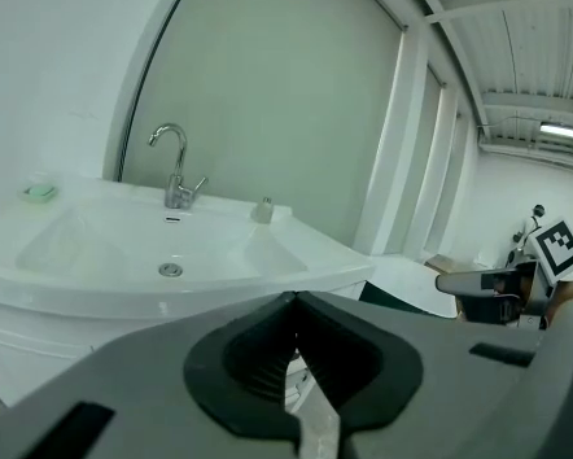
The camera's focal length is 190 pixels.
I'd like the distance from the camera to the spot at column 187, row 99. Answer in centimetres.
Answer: The depth is 65.8 centimetres.
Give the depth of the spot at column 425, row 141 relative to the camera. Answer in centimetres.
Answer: Estimated at 174.3 centimetres.
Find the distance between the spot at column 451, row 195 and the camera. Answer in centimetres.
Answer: It's about 233.0 centimetres away.
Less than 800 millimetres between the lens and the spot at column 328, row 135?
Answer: no
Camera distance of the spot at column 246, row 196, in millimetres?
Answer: It's roughly 973 millimetres from the lens.
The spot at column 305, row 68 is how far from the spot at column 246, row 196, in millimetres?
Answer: 784 millimetres or so.
